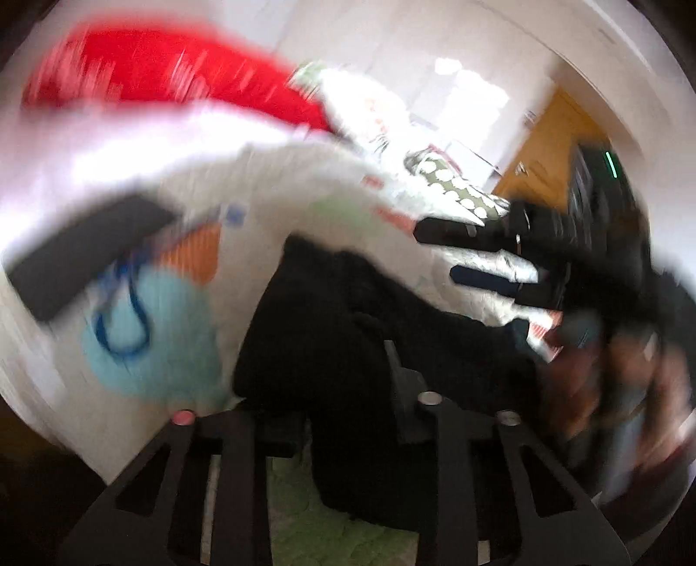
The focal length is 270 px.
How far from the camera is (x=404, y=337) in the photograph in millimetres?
187

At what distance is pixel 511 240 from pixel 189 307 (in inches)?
7.24

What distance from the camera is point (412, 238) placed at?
0.379 meters

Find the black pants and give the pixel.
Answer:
(348, 340)

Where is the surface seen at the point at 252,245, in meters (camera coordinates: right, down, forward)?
(-0.078, -0.033, 0.217)

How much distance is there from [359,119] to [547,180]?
2878mm

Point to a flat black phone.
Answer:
(83, 257)

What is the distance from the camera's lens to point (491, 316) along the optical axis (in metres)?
0.310

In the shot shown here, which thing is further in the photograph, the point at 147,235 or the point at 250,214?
the point at 250,214

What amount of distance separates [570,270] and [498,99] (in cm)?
237.3

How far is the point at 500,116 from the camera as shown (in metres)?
1.613

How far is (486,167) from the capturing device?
1.888 m

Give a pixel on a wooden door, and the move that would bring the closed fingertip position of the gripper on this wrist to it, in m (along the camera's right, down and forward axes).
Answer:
(548, 148), offset (2.261, -1.538, 1.902)

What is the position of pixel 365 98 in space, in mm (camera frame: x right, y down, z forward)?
(59, -526, 624)

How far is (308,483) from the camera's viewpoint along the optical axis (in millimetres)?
104

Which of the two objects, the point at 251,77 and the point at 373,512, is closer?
the point at 373,512

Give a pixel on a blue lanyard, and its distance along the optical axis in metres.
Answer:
(126, 322), 0.114 metres

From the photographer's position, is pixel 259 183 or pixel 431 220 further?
pixel 259 183

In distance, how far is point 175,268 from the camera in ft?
0.522

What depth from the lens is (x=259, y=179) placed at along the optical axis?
319 millimetres

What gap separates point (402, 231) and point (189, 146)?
34.8 centimetres

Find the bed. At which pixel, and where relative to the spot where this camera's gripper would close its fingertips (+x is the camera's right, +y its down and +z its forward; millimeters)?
[270, 209], offset (-80, -115, 143)
